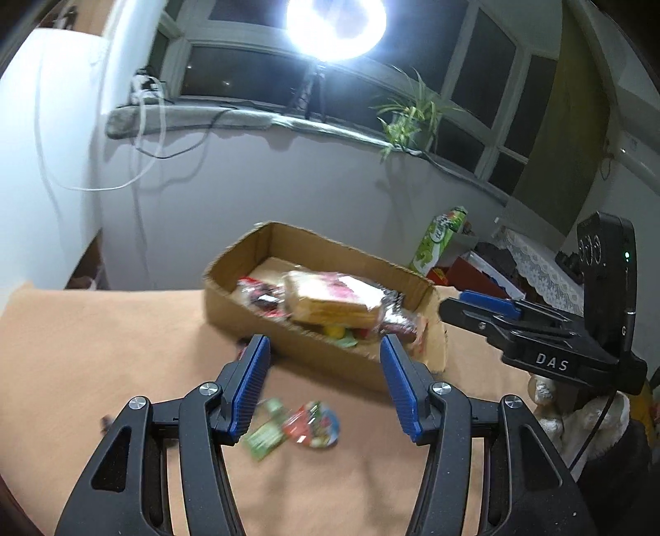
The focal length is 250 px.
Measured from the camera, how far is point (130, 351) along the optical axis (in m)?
0.19

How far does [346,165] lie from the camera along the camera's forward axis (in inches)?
25.77

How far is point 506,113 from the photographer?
54.22 inches

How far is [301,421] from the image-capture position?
0.19 meters

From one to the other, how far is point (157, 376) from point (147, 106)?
0.58 m

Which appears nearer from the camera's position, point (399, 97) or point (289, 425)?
point (289, 425)

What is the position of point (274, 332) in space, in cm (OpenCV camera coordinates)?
(-4.6, 5.3, 22.1)

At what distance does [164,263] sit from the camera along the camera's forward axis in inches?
25.29

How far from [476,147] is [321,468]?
2.25 meters

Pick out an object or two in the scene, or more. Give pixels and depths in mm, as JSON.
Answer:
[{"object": "shallow cardboard box", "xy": [313, 351], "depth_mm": 222}, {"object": "green carton", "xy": [439, 241], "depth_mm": 870}, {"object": "green packet", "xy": [266, 432], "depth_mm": 181}, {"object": "round colourful packet", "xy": [315, 424], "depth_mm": 188}]

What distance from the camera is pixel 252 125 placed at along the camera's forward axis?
503mm

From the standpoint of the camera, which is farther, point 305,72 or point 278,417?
point 305,72

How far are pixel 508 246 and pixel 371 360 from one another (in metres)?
1.22

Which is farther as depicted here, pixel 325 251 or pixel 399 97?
pixel 399 97

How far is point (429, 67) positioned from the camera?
44.13 inches

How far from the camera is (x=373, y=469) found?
0.579ft

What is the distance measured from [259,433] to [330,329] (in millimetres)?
137

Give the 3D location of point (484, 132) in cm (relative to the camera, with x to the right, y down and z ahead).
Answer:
(126.8, -112.7, 150.2)
